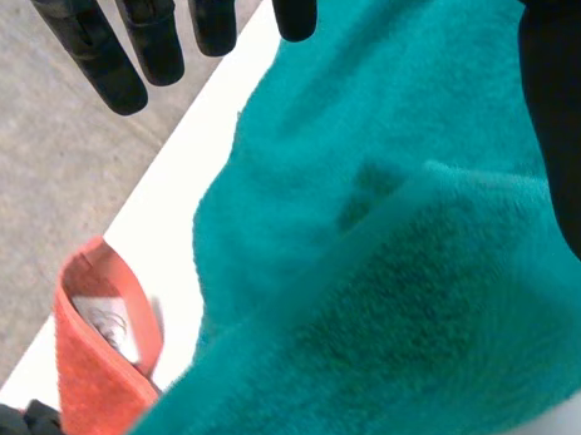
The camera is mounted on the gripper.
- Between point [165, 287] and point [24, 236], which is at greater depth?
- Point [24, 236]
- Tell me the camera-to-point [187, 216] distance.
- Approximately 46.9 centimeters
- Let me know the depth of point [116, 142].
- Approximately 63.3 centimeters
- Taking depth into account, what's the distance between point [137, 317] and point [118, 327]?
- Approximately 1.5 centimeters
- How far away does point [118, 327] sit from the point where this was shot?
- Approximately 33.9 centimeters
